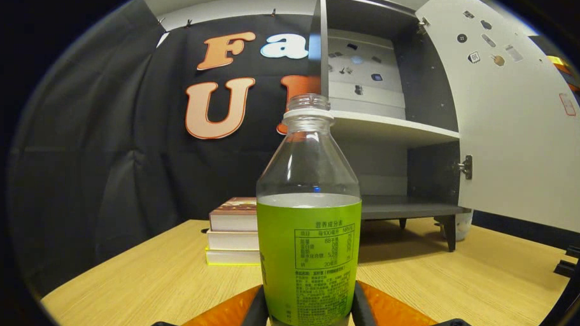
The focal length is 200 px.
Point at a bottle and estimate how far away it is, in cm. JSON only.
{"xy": [307, 189], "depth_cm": 9.6}
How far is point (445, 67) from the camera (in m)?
0.359
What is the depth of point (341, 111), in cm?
33.8
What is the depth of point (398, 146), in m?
0.588
